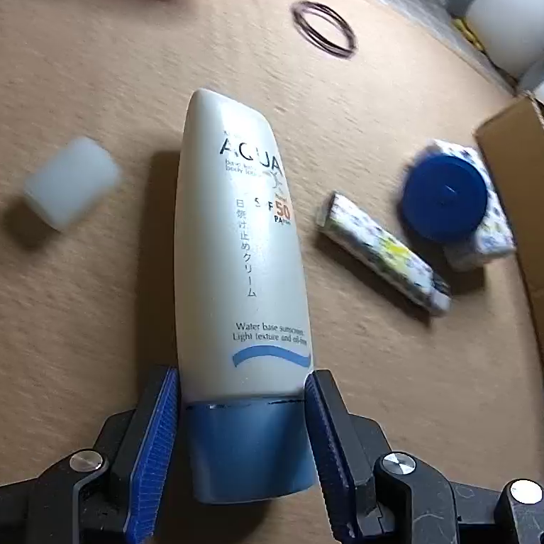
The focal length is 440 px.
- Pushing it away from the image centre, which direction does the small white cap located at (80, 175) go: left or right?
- left
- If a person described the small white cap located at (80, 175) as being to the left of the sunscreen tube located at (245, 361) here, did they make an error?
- no
